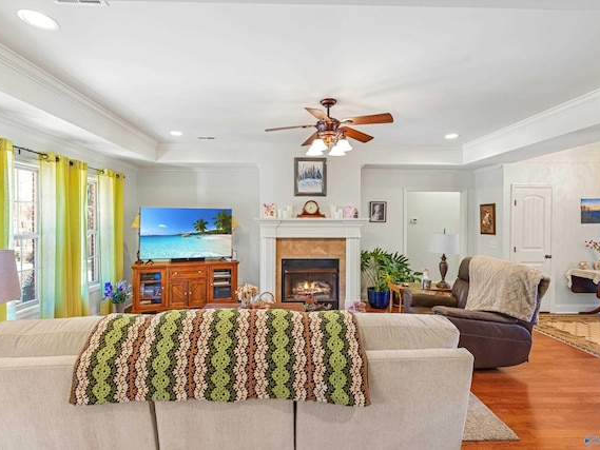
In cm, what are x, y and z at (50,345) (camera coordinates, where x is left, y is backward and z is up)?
(103, -133, -50)

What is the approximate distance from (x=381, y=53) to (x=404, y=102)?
3.41 feet

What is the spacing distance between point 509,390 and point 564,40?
102 inches

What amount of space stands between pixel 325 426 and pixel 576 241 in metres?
5.52

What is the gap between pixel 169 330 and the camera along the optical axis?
1.34m

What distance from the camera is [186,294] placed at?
4828mm

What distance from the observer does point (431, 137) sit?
451cm

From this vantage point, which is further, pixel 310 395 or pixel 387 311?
pixel 387 311

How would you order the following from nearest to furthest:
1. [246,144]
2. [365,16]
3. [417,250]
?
[365,16] → [246,144] → [417,250]

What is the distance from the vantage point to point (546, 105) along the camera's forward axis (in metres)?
3.28

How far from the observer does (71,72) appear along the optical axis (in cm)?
246

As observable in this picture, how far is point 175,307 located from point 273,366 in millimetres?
3989

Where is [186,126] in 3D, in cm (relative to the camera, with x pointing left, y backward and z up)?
(139, -398, 120)

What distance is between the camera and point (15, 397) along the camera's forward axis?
123 centimetres

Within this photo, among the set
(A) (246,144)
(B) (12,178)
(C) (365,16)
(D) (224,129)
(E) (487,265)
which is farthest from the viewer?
(A) (246,144)

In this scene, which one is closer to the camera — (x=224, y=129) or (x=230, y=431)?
(x=230, y=431)

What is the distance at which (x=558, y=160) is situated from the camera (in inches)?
199

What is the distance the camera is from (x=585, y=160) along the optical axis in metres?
5.05

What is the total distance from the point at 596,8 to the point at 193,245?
4.72 m

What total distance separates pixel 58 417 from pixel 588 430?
310cm

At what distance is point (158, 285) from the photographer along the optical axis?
4757 millimetres

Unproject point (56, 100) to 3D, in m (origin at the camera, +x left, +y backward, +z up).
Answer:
(2.06, -2.71, 1.05)

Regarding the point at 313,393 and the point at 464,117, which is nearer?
the point at 313,393
